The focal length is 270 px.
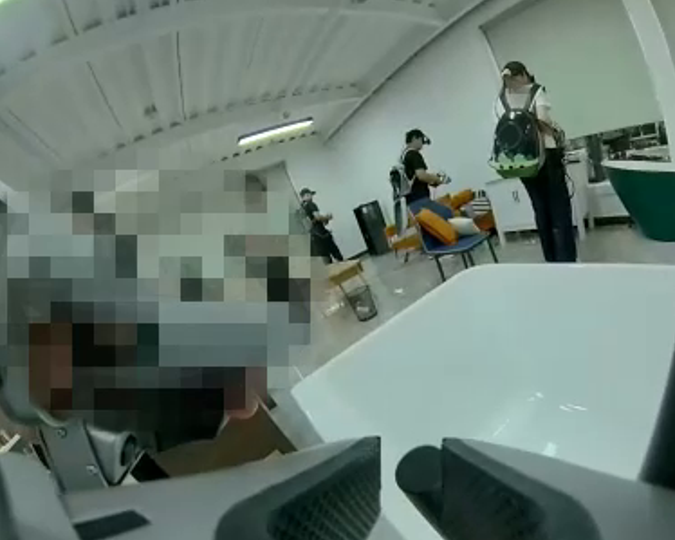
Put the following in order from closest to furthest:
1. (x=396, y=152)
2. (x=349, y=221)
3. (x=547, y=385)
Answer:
1. (x=547, y=385)
2. (x=396, y=152)
3. (x=349, y=221)

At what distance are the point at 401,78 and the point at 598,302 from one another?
171.71 inches

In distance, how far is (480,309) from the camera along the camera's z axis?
782mm

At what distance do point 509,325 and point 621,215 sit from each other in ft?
8.395

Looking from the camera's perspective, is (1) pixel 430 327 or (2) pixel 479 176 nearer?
(1) pixel 430 327

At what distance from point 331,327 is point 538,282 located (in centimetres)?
225.6

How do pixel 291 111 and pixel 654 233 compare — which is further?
pixel 291 111

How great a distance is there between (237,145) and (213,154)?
0.432 m

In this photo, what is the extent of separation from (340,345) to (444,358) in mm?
1597

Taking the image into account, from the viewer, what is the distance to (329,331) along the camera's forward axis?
264.0 cm

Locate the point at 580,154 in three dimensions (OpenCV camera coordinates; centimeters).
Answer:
(228.8, -125.9, 194.2)

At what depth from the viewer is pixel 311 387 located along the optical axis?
63.1 cm

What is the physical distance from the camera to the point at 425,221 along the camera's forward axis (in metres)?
2.004

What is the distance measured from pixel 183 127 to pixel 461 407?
13.748 feet

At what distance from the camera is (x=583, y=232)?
1.905 metres

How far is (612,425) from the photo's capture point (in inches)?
16.30

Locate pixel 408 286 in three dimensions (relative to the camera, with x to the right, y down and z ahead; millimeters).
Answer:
(769, 173, 2908)

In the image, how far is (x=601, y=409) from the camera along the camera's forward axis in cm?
45.6

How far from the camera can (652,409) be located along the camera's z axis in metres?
0.327

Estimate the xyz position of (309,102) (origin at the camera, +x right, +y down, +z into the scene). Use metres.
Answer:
(-0.513, -2.505, 3.948)

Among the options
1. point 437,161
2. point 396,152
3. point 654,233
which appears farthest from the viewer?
point 396,152

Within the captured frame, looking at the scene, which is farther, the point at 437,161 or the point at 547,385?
the point at 437,161

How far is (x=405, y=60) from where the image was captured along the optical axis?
10.786 feet
